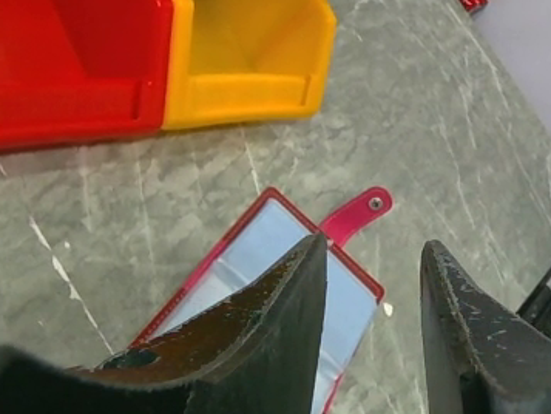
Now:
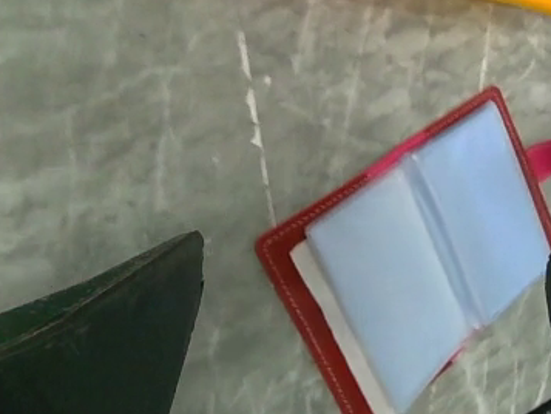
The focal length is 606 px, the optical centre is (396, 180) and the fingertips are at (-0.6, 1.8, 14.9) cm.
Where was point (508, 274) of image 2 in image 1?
[344, 325]
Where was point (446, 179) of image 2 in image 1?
[256, 269]
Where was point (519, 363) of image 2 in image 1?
[391, 398]
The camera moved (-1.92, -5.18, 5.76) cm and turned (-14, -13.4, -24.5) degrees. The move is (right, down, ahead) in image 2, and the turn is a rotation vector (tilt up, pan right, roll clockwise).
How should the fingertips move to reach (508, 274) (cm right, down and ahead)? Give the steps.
Same point in image 1: (344, 325)
Lens distortion: small
Without the rotation = (344, 325) rotated by (14, 13.4, 24.5) degrees = (459, 174)
Parallax in y = 174 − 274 = -100 px
Pixels from centre = 174 − 180 = -6 px
Depth = (focal length × move down − pixels from centre × move ahead) ÷ parallax = (606 × (-5.18) − (-6) × 5.76) ÷ (-100) = (-3139.08 − (-34.56)) ÷ (-100) = -3104.52 ÷ (-100) = 31.0 cm
Right of the camera = (x − centre x) × depth ÷ focal length = (508 − 396) × 31.0 ÷ 606 = 5.7 cm
Down from the camera = (y − centre y) × depth ÷ focal length = (274 − 180) × 31.0 ÷ 606 = 4.8 cm
Offset = (right, down, depth) − fingertips = (5.7, 4.8, 31.0) − (-0.6, 1.8, 14.9) = (6.3, 3.0, 16.1) cm
Between the fingers? no
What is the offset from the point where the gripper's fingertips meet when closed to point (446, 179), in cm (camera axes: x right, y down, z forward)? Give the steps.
Same point in image 1: (256, 269)
Lens distortion: small
Without the rotation = (256, 269) rotated by (14, 13.4, 24.5) degrees = (404, 89)
Parallax in y = 89 − 179 = -90 px
Pixels from centre = 89 − 180 = -91 px
Depth = (focal length × move down − pixels from centre × move ahead) ÷ parallax = (606 × (-5.18) − (-91) × 5.76) ÷ (-90) = (-3139.08 − (-524.16)) ÷ (-90) = -2614.92 ÷ (-90) = 29.1 cm
Right of the camera = (x − centre x) × depth ÷ focal length = (446 − 396) × 29.1 ÷ 606 = 2.4 cm
Down from the camera = (y − centre y) × depth ÷ focal length = (179 − 180) × 29.1 ÷ 606 = 0.0 cm
Offset = (right, down, depth) − fingertips = (2.4, 0.0, 29.1) − (-0.6, 1.8, 14.9) = (3.0, -1.8, 14.2) cm
Between the fingers? no
